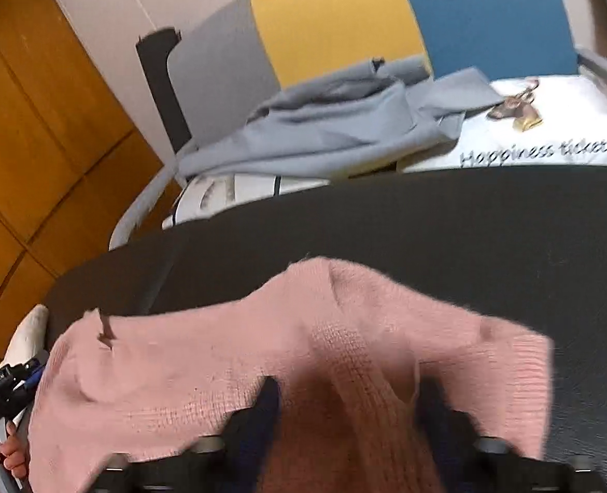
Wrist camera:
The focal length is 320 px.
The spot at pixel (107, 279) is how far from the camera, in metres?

0.497 metres

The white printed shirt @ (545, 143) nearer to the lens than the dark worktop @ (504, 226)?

nope

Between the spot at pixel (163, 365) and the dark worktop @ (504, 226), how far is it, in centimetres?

27.4 centimetres

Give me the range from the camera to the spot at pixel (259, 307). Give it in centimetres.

20.6 centimetres

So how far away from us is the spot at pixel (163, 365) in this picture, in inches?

8.4 inches

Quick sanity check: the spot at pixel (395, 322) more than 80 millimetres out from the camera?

yep

